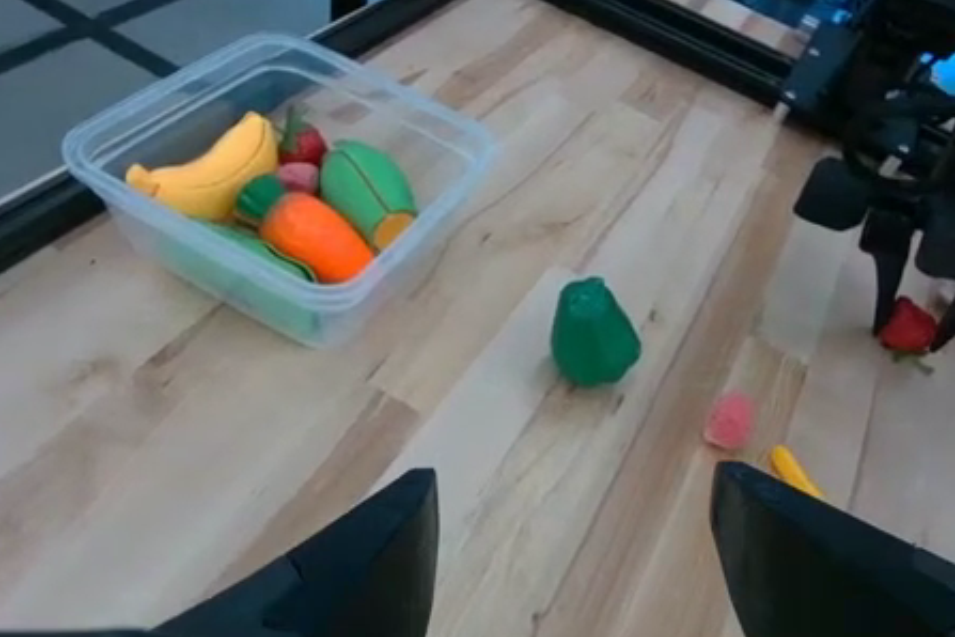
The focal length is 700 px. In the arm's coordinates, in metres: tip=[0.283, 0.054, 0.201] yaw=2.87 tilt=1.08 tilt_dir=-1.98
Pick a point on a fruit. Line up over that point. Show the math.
Fruit: pixel (366, 189)
Where the gripper would land: below the image
Error right in the image ≈ -0.056 m
Error up in the image ≈ 0.276 m
Image right, in the arm's axes = (cos(yaw), sin(yaw)) = (cos(2.87), sin(2.87)) = (-0.963, 0.268)
Image up, in the arm's axes = (-sin(yaw), cos(yaw)) = (-0.268, -0.963)
Move = error right · image right + error up · image up = -0.056 · (-0.963, 0.268) + 0.276 · (-0.268, -0.963) = (-0.020, -0.281) m
New position = tip + move = (0.283, 0.054) + (-0.020, -0.281) = (0.263, -0.227) m
Length of the move = √((-0.020)² + (-0.281)²) = 0.282 m
Lined up before moving (within 0.02 m)? 0.282 ≥ 0.02, so no
